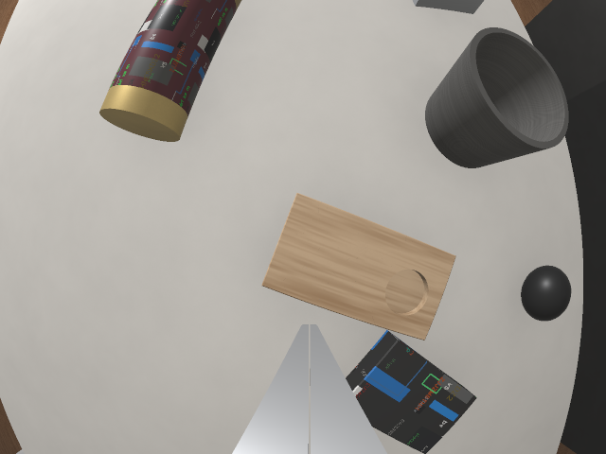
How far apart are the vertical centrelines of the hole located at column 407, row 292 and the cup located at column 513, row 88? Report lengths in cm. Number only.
13
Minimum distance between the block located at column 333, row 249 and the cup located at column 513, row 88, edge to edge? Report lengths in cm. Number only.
7
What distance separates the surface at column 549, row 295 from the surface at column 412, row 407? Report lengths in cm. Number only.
12
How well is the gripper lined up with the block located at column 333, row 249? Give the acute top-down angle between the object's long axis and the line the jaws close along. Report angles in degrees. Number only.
21
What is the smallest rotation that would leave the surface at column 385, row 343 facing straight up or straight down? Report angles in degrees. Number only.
90
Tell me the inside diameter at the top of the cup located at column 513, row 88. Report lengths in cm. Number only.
7
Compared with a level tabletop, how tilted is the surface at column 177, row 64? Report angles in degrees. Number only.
48
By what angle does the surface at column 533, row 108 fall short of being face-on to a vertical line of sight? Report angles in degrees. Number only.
86
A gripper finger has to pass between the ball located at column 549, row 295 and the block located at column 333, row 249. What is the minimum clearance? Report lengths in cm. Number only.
8
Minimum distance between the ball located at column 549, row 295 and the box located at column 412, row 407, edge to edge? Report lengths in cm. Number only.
7
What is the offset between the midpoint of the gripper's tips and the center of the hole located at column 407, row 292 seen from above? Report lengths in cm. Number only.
6
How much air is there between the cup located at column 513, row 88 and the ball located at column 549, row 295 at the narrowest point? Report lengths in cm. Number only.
9
